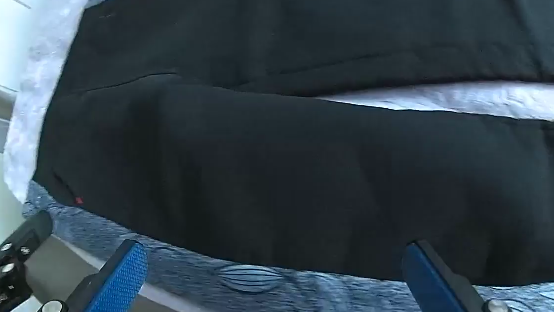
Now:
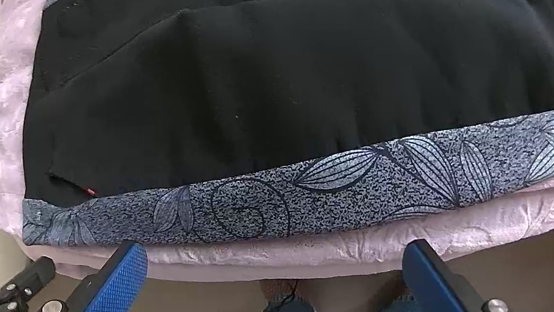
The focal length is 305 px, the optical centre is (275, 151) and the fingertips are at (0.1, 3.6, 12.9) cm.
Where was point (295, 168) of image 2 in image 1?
[214, 262]
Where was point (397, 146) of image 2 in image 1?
[305, 278]
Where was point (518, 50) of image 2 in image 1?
[493, 215]
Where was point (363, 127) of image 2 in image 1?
[277, 250]
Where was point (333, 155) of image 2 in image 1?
[245, 265]
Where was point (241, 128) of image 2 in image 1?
[178, 208]
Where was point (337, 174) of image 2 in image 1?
[246, 282]
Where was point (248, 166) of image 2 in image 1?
[181, 242]
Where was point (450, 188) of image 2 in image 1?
out of view
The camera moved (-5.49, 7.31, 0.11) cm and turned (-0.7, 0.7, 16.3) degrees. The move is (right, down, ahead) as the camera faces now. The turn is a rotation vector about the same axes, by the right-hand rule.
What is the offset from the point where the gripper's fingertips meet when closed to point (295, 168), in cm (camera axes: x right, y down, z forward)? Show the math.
Match in image 1: (214, 262)
Lens distortion: too large to triangulate
Depth ≈ 18.1 cm
Right of the camera = (x - centre x) × depth / focal length = (295 - 275) × 18.1 / 305 = 1.2 cm
Down from the camera = (y - centre y) × depth / focal length = (168 - 151) × 18.1 / 305 = 1.0 cm
Offset = (right, down, depth) - fingertips = (1.2, 1.0, 18.1) - (0.1, 3.6, 12.9) = (1.1, -2.6, 5.2) cm
Between the fingers? no
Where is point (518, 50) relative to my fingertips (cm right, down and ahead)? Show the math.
Match in image 1: (493, 215)
Lens distortion: too large to triangulate
Depth ≈ 15.6 cm
Right of the camera ≈ 17.3 cm
Down from the camera ≈ -7.2 cm
Offset = (right, down, depth) - fingertips = (17.3, -7.2, 15.6) - (0.1, 3.6, 12.9) = (17.2, -10.8, 2.7) cm
Between the fingers? no
